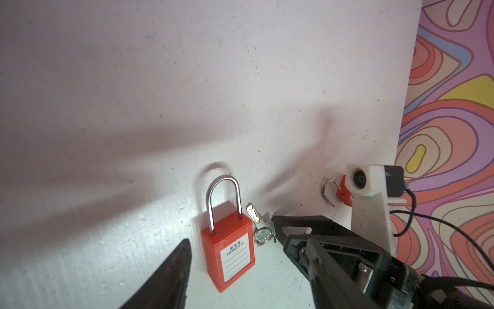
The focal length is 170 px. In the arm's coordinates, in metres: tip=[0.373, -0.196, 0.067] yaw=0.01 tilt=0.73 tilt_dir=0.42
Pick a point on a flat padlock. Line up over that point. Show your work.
Flat padlock: pixel (230, 249)
Spot straight below the gripper: (201, 209)
Error right in the picture ~ 0.013 m
Error up in the picture ~ -0.028 m
Picture right, in the arm's axes = (cos(yaw), sin(yaw)) = (cos(0.01), sin(0.01)) = (1.000, 0.010)
Picture up, in the arm's axes = (-sin(yaw), cos(yaw)) = (-0.010, 1.000)
Move = error right * picture right + error up * picture up = 0.013 * (1.000, 0.010) + (-0.028) * (-0.010, 1.000) = (0.013, -0.028) m
Goal = tip + move = (0.373, -0.196) + (0.013, -0.028) = (0.386, -0.224) m
Length of the move = sqrt(0.013**2 + (-0.028)**2) = 0.031 m
Lined up to begin with (within 0.02 m)? 0.031 >= 0.02, so no
